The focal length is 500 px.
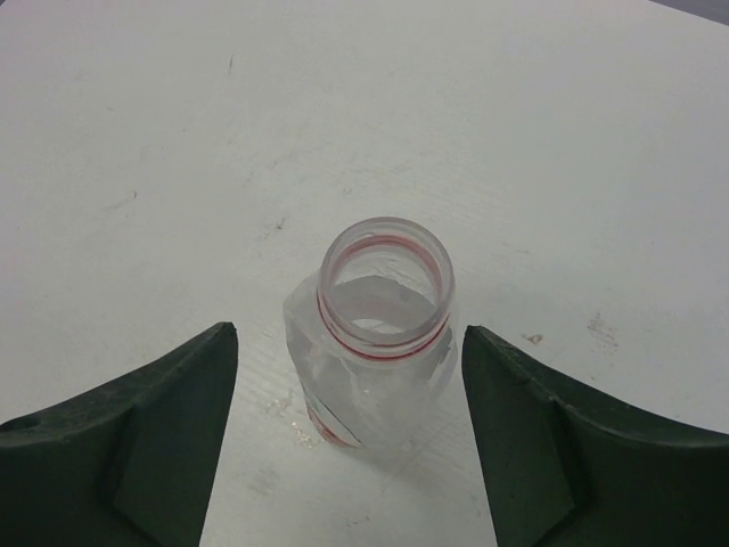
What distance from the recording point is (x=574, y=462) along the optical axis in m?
0.07

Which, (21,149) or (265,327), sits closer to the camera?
(265,327)

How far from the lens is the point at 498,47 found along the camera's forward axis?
0.35 meters

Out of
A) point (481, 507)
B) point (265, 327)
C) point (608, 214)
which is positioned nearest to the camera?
point (481, 507)

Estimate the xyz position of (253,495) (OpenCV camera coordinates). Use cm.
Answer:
(-5.5, 11.0, 24.5)

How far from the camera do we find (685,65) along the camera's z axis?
34.0 centimetres

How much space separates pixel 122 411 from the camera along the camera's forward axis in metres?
0.08

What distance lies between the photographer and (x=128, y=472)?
78mm

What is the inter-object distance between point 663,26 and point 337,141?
252 mm

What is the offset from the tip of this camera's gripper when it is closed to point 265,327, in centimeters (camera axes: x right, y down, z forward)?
(-5.0, 1.2, 12.7)

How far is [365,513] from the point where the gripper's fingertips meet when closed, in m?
0.14

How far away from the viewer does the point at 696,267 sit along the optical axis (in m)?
0.29

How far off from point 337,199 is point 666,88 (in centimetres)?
23.7

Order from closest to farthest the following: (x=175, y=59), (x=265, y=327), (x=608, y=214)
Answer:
(x=265, y=327) < (x=608, y=214) < (x=175, y=59)

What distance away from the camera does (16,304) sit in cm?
28.2

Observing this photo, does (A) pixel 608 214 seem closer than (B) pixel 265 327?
No

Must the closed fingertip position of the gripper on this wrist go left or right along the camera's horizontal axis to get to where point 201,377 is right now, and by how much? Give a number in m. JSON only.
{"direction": "left", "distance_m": 0.033}

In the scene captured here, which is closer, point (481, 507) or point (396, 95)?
point (481, 507)

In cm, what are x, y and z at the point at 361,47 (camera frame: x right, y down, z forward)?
(-0.2, -16.1, 35.0)

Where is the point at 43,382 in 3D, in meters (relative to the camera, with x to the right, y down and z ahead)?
(-0.176, 0.060, 0.266)

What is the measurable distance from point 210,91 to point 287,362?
198 millimetres

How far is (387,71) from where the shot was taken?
342 millimetres

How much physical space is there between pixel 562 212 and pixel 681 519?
0.27 meters

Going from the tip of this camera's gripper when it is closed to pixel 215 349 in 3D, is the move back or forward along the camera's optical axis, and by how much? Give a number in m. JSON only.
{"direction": "back", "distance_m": 0.023}

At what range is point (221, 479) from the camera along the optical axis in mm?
248

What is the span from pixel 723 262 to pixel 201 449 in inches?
12.00

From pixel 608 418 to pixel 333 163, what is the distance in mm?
261
